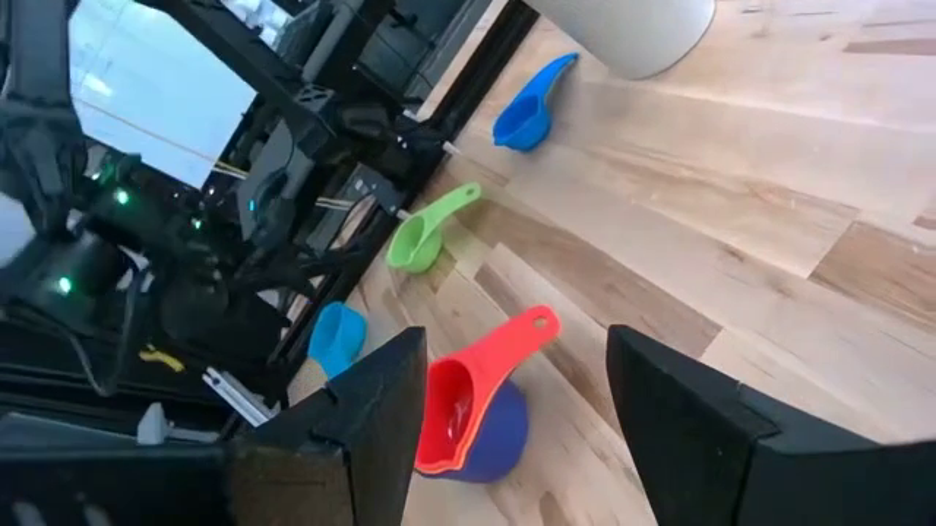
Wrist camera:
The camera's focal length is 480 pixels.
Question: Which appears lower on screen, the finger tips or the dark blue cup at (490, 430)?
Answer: The dark blue cup at (490, 430)

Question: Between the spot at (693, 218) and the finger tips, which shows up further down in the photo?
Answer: The finger tips

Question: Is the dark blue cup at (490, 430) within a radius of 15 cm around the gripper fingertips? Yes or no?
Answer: No

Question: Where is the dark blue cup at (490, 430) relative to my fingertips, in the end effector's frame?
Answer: Left: 0.1 cm, down: 15.2 cm, forward: 15.4 cm

